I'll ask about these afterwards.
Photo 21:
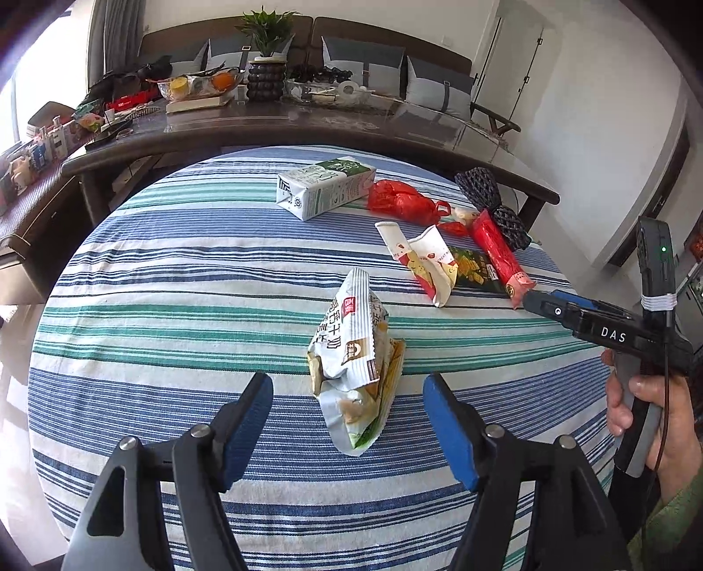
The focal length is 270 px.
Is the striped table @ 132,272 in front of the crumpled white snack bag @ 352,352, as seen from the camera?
no
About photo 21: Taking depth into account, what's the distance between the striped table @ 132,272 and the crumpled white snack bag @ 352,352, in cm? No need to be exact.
Just about 20 cm.
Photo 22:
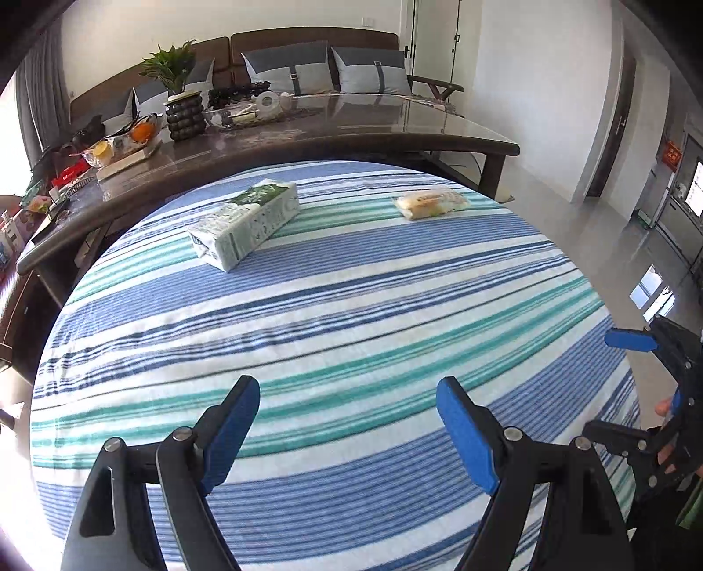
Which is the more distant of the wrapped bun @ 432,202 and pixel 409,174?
Pixel 409,174 sits farther back.
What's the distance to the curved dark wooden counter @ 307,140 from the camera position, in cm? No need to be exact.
40 cm from the camera.
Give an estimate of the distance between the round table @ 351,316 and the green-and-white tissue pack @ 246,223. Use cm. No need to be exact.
My estimate is 13 cm.
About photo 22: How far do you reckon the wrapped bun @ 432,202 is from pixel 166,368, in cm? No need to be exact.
Somewhere around 31 cm.
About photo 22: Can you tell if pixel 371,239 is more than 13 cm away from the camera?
yes
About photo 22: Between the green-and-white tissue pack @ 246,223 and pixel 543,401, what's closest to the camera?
pixel 543,401
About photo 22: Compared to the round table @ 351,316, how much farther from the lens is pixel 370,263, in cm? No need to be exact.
Close to 4 cm.
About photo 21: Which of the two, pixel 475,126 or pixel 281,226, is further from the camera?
Pixel 475,126, I'd say.
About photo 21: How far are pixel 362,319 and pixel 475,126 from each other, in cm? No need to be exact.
Roughly 208 cm.
